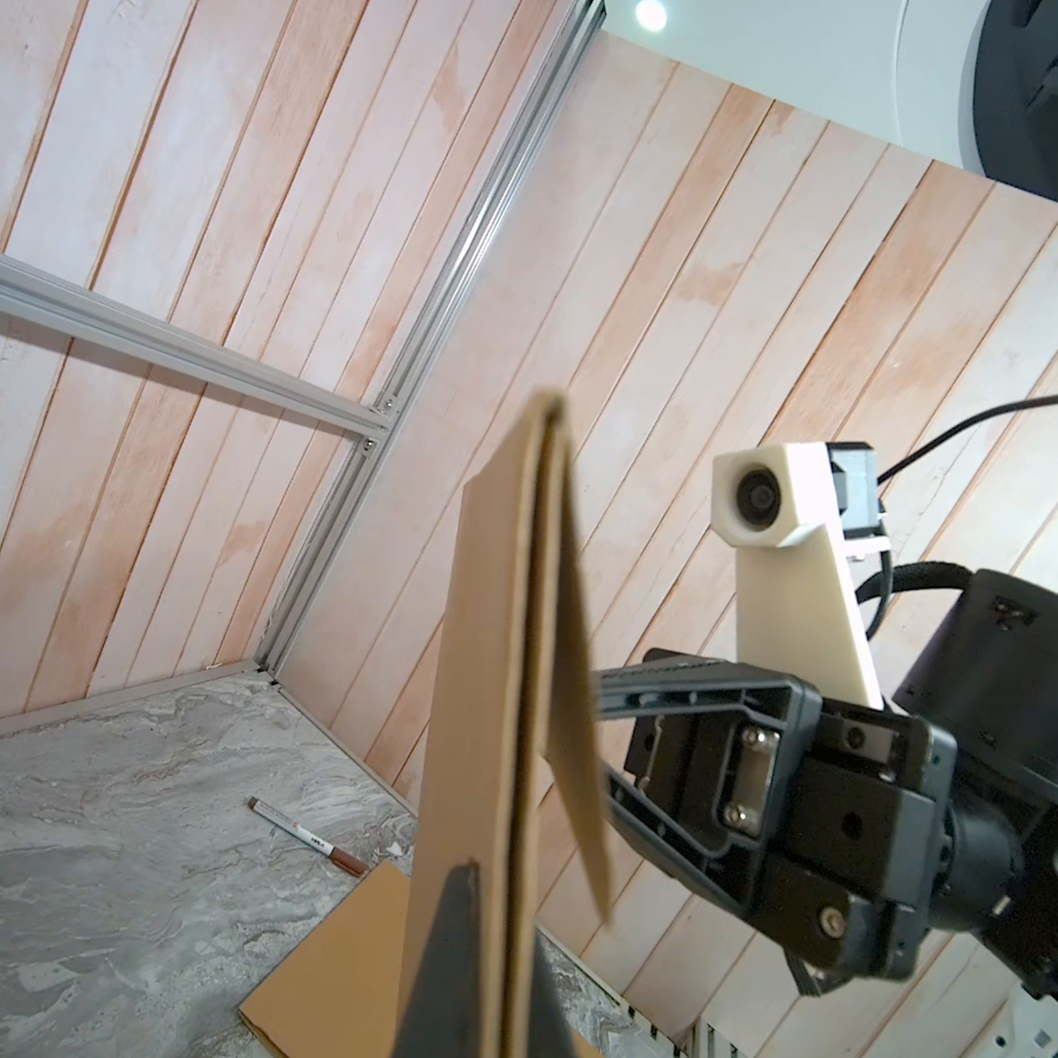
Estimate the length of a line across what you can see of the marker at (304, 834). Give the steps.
Actual size: about 14.1 cm
Edges: (248, 799), (365, 873)
Apparent size = sqrt((365 - 248)^2 + (873 - 799)^2) = 138 px
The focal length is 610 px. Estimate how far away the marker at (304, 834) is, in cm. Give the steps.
Depth = focal length * actual size / apparent size = 610 * 14.1 / 138 = 62.3 cm
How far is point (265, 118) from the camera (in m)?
0.539
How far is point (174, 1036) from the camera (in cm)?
42.3
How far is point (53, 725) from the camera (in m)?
0.594
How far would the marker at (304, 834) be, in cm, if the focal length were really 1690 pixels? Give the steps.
Depth = focal length * actual size / apparent size = 1690 * 14.1 / 138 = 172.7 cm
